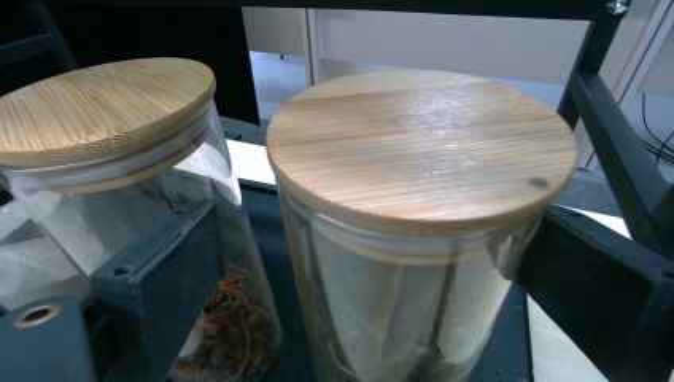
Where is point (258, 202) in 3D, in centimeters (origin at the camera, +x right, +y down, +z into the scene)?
(-6.8, 1.0, 30.3)

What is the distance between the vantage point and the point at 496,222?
0.056 meters

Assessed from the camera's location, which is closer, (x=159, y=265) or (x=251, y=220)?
(x=159, y=265)

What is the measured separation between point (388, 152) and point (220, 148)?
7.3cm

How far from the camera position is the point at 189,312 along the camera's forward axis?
0.080 metres

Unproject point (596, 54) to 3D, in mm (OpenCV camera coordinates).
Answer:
(129, -67, 169)

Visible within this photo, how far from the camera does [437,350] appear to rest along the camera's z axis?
0.092 metres

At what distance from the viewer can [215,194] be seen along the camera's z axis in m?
0.121

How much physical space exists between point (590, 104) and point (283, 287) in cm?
19.9

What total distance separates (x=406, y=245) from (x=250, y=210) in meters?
0.249

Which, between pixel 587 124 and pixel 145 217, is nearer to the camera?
pixel 145 217

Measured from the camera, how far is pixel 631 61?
1107mm

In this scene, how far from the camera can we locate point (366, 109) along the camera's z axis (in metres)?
0.085

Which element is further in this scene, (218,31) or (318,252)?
(218,31)

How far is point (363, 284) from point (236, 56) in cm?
129.0

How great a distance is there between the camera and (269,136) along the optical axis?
77mm

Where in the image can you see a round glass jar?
[404, 279]

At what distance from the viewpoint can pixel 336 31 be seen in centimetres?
145.4
